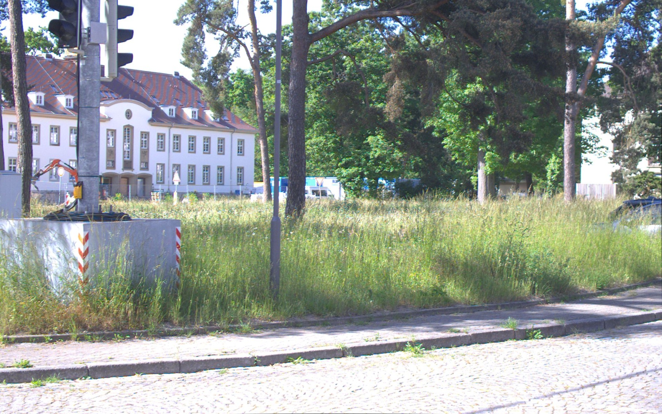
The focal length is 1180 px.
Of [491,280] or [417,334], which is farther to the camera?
[491,280]

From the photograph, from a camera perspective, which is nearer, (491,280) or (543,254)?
(491,280)

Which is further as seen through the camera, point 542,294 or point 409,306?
point 542,294

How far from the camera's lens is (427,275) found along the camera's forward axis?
48.2 feet

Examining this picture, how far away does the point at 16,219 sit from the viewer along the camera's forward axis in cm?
1226

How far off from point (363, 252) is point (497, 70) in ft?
29.3

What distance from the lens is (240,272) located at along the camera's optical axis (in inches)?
529

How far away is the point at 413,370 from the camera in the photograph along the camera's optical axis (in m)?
10.4

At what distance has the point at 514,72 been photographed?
26.6 m

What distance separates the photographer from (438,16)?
26.9 m

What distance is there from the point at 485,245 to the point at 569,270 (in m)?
1.39

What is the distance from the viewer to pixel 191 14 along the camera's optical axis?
7587 centimetres

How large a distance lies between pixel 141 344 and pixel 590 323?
5.46 metres

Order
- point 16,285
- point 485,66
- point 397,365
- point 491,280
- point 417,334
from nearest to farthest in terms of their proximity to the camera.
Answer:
point 397,365 → point 16,285 → point 417,334 → point 491,280 → point 485,66

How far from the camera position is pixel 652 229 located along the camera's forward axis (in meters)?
19.6

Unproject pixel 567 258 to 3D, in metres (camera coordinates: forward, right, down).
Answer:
(16.93, 3.42, 0.80)

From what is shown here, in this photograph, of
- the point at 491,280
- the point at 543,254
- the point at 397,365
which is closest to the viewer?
the point at 397,365

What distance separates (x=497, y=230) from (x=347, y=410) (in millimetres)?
8504

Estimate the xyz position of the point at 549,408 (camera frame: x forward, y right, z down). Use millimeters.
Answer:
(8376, 1563, 1452)

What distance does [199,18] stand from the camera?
76.8m

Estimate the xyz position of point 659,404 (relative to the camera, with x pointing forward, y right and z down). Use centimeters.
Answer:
(854, 239, 144)

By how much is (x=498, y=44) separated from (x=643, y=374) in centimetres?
1459

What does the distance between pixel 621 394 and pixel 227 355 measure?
3.56 metres
